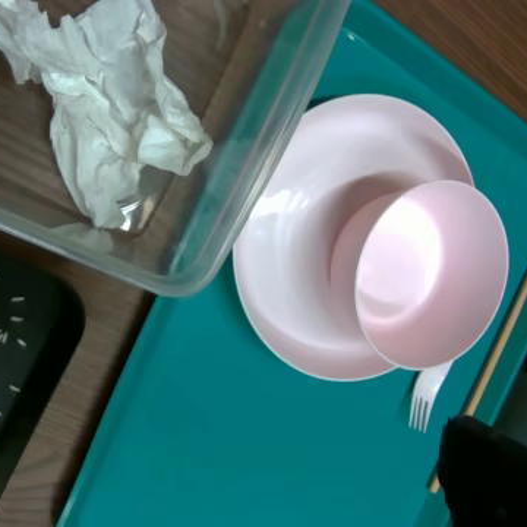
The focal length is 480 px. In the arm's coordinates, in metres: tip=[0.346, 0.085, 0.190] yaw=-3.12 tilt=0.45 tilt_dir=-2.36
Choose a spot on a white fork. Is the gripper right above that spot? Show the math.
White fork: at (420, 410)
Where the gripper would land: (103, 272)
Gap right in the picture ≈ 0.236 m
Gap up in the picture ≈ -0.117 m
Picture right, in the arm's axes = (cos(yaw), sin(yaw)) = (cos(-3.12), sin(-3.12)) = (-1.000, -0.022)
Picture up, in the arm's axes = (-sin(yaw), cos(yaw)) = (0.022, -1.000)
Move = gap right × picture right + gap up × picture up = 0.236 × (-1.000, -0.022) + (-0.117) × (0.022, -1.000) = (-0.239, 0.112) m
New position = tip + move = (0.346, 0.085) + (-0.239, 0.112) = (0.107, 0.197) m
Distance to move = √((-0.239)² + 0.112²) = 0.264 m
Lined up (within 0.02 m)? 0.264 ≥ 0.02, so no
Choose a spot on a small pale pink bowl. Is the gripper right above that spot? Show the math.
Small pale pink bowl: at (420, 261)
Where the gripper would land: (103, 272)
Gap right in the picture ≈ 0.224 m
Gap up in the picture ≈ -0.001 m
Picture right, in the arm's axes = (cos(yaw), sin(yaw)) = (cos(-3.12), sin(-3.12)) = (-1.000, -0.022)
Picture up, in the arm's axes = (-sin(yaw), cos(yaw)) = (0.022, -1.000)
Move = gap right × picture right + gap up × picture up = 0.224 × (-1.000, -0.022) + (-0.001) × (0.022, -1.000) = (-0.224, -0.004) m
New position = tip + move = (0.346, 0.085) + (-0.224, -0.004) = (0.122, 0.081) m
Distance to move = √((-0.224)² + (-0.004)²) = 0.224 m
Lined up (within 0.02 m)? 0.224 ≥ 0.02, so no
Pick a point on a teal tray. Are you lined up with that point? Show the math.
Teal tray: at (237, 444)
Where the gripper would land: (103, 272)
Gap right in the picture ≈ 0.087 m
Gap up in the picture ≈ -0.124 m
Picture right, in the arm's axes = (cos(yaw), sin(yaw)) = (cos(-3.12), sin(-3.12)) = (-1.000, -0.022)
Picture up, in the arm's axes = (-sin(yaw), cos(yaw)) = (0.022, -1.000)
Move = gap right × picture right + gap up × picture up = 0.087 × (-1.000, -0.022) + (-0.124) × (0.022, -1.000) = (-0.090, 0.122) m
New position = tip + move = (0.346, 0.085) + (-0.090, 0.122) = (0.256, 0.207) m
Distance to move = √((-0.090)² + 0.122²) = 0.152 m
Lined up (within 0.02 m)? 0.152 ≥ 0.02, so no
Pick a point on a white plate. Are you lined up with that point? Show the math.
White plate: at (371, 147)
Where the gripper would land: (103, 272)
Gap right in the picture ≈ 0.176 m
Gap up in the picture ≈ 0.078 m
Picture right, in the arm's axes = (cos(yaw), sin(yaw)) = (cos(-3.12), sin(-3.12)) = (-1.000, -0.022)
Picture up, in the arm's axes = (-sin(yaw), cos(yaw)) = (0.022, -1.000)
Move = gap right × picture right + gap up × picture up = 0.176 × (-1.000, -0.022) + 0.078 × (0.022, -1.000) = (-0.174, -0.082) m
New position = tip + move = (0.346, 0.085) + (-0.174, -0.082) = (0.172, 0.003) m
Distance to move = √((-0.174)² + (-0.082)²) = 0.192 m
Lined up (within 0.02 m)? 0.192 ≥ 0.02, so no
